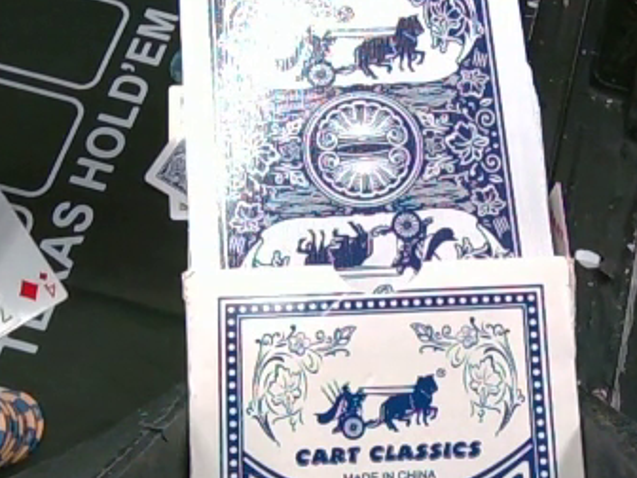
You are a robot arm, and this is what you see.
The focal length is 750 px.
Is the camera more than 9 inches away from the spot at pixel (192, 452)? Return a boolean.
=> False
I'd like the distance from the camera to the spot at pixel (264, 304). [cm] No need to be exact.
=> About 13 centimeters
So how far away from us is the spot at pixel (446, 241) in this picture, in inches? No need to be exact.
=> About 5 inches
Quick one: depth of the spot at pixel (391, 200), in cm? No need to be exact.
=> About 13 centimeters
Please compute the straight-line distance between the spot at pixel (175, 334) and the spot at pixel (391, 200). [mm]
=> About 318 millimeters
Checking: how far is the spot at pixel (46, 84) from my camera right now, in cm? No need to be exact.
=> About 50 centimeters
